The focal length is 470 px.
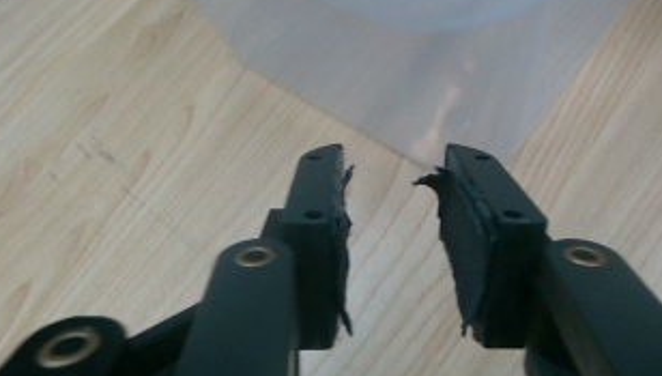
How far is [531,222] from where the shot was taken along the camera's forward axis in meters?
0.07

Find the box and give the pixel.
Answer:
[411,44]

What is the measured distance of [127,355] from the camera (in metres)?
0.06

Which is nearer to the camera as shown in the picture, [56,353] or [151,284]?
[56,353]

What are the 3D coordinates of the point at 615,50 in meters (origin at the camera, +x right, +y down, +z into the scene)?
(0.125, -0.061, 0.196)

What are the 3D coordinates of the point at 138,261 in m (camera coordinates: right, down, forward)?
(-0.088, 0.033, 0.219)

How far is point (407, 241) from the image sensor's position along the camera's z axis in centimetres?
18.6

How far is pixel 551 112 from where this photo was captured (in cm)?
19.2

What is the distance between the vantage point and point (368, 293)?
0.595 ft

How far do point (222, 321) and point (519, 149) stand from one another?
160 millimetres

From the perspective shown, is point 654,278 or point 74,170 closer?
point 654,278

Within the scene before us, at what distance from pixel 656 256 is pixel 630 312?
12.4cm

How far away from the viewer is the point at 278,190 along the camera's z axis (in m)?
0.21

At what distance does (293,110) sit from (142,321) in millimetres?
117

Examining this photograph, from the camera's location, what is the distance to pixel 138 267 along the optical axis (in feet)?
0.71

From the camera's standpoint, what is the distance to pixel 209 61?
26.7 cm

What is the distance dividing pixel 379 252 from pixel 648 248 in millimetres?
98

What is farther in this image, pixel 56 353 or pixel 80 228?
pixel 80 228
